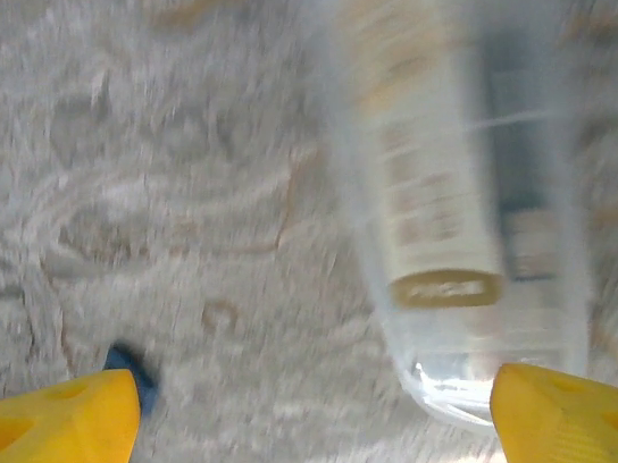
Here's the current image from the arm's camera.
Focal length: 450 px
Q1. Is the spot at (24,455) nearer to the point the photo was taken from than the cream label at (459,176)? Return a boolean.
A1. True

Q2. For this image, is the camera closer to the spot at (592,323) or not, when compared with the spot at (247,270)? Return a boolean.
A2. True

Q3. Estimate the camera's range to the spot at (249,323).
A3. 13.7 cm.

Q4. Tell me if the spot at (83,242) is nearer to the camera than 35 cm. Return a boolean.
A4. True

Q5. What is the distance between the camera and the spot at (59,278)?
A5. 16.5 cm.

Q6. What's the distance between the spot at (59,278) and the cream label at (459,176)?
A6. 14.5 cm.

